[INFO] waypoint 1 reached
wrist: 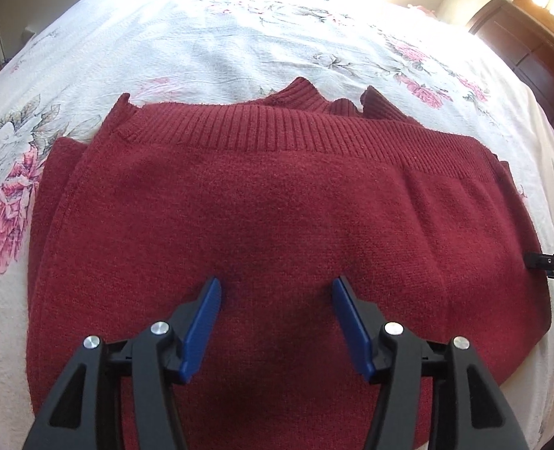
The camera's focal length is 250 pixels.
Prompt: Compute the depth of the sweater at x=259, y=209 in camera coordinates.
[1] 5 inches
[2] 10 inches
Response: 1

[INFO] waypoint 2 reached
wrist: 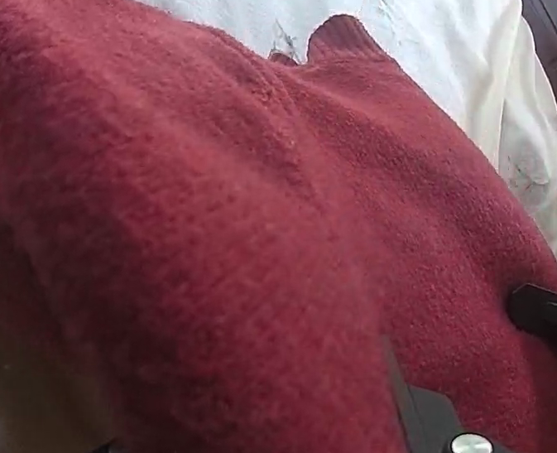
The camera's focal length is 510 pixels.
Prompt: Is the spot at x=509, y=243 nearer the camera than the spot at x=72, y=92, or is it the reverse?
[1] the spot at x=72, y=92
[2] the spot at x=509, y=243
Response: 1

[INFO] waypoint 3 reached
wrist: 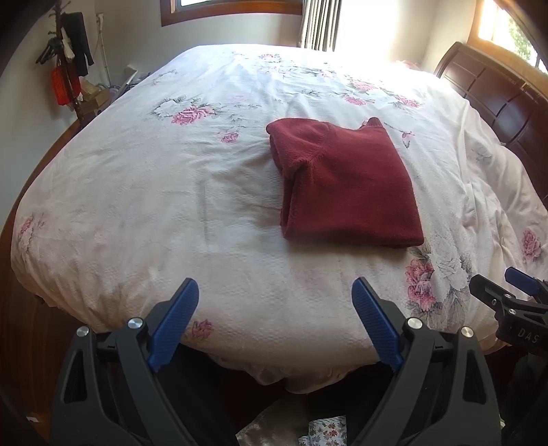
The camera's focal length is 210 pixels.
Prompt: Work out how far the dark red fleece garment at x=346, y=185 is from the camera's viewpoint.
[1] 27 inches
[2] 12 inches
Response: 2

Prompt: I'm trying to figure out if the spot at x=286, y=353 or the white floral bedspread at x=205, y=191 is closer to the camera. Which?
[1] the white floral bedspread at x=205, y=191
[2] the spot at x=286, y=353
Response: 2

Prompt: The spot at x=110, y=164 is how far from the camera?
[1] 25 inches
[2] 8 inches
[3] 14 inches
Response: 3

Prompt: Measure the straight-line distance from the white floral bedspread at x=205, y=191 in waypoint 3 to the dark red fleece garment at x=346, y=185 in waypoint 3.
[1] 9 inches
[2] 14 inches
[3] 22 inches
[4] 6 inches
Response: 1

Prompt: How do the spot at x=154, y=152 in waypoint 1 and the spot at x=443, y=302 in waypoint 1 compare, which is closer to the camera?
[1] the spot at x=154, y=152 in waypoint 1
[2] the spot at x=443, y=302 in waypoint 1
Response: 2

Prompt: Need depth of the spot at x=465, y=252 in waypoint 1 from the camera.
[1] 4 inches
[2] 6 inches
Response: 2

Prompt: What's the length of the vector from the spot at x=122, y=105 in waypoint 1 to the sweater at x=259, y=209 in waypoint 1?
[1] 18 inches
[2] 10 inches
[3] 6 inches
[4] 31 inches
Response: 3

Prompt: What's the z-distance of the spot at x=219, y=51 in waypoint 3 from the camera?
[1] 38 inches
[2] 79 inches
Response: 1

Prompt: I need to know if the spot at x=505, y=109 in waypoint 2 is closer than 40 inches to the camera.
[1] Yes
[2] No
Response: 1

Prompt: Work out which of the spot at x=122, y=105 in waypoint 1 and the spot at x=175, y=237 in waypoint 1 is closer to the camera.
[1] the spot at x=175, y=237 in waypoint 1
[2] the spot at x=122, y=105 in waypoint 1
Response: 1

